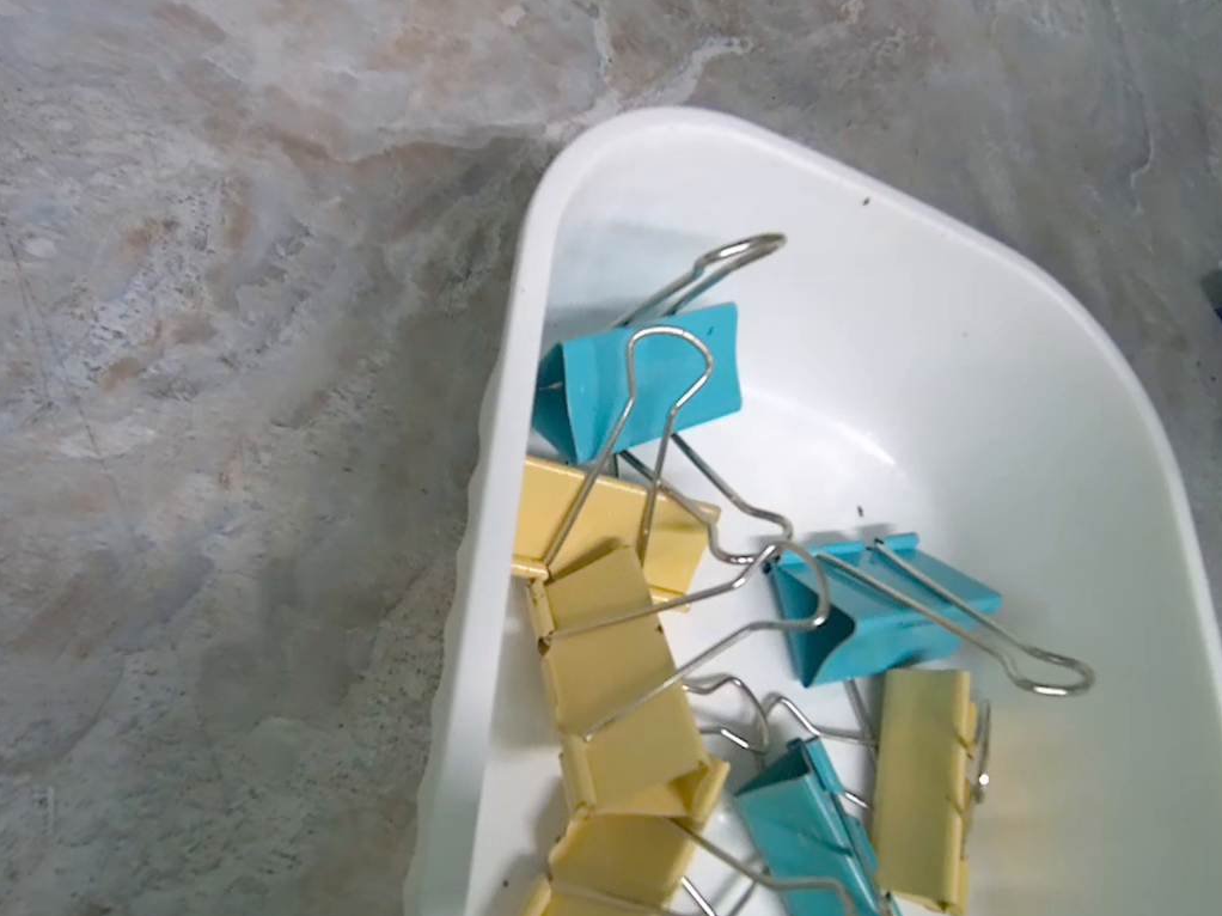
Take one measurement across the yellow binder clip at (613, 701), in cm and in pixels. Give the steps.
Physical span ~ 2.5 cm
Edge pixels: (558, 726), (676, 674)
Span in pixels = sqrt((676 - 558)**2 + (726 - 674)**2) = 129 px
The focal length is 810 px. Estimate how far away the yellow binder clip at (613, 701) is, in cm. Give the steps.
Distance from the camera = focal length * physical span / span in pixels = 810 * 2.5 / 129 = 15.7 cm
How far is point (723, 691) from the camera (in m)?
0.19
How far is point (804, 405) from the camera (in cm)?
22.8
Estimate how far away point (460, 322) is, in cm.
20.1
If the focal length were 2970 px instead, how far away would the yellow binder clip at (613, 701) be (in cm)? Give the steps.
Distance from the camera = focal length * physical span / span in pixels = 2970 * 2.5 / 129 = 57.6 cm
